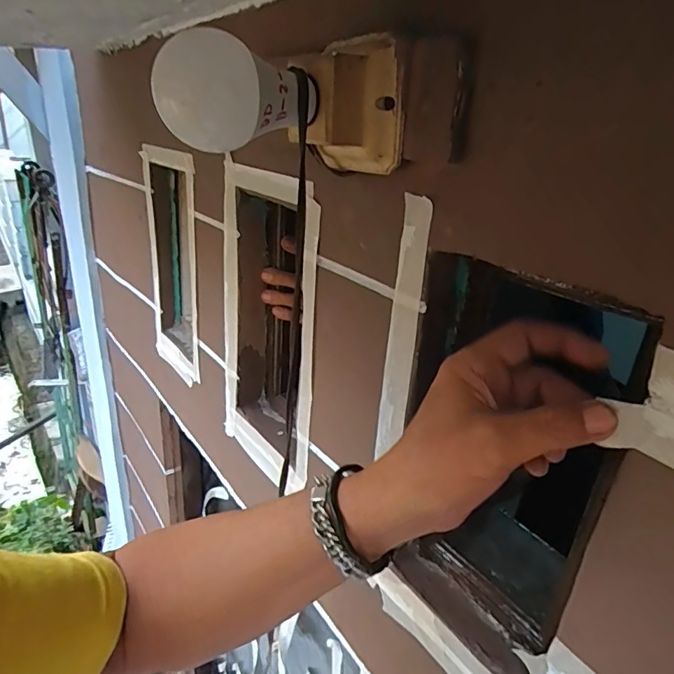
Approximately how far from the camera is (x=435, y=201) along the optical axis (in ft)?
1.010

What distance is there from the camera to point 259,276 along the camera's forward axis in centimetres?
60.7

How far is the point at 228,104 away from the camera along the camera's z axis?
256 millimetres

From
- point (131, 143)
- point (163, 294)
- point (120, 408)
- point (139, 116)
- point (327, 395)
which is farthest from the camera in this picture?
point (120, 408)

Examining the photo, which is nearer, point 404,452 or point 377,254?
point 404,452

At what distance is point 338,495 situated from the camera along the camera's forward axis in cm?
26.9

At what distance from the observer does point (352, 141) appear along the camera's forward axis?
30.5cm

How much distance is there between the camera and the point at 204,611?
29.2 cm

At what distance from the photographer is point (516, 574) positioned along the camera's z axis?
414 mm

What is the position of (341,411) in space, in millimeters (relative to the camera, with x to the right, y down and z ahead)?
(4, 76, 479)

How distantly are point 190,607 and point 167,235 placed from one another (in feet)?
2.203

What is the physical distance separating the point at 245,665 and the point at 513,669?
0.983m

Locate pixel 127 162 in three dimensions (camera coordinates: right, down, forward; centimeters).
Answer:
(-51.3, -42.6, 114.4)

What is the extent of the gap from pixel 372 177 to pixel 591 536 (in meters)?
0.269

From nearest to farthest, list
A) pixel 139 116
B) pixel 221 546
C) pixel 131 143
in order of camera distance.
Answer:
pixel 221 546 → pixel 139 116 → pixel 131 143

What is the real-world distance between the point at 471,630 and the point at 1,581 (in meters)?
0.335

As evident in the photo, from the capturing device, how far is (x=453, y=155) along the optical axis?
0.284 m

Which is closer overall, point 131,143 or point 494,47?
point 494,47

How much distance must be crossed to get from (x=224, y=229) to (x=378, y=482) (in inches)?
16.19

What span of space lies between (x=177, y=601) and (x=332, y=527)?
115mm

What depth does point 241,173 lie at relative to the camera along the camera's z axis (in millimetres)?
510

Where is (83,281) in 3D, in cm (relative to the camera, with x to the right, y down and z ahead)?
(-74.9, -16.4, 138.9)

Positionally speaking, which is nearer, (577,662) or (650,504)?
(650,504)
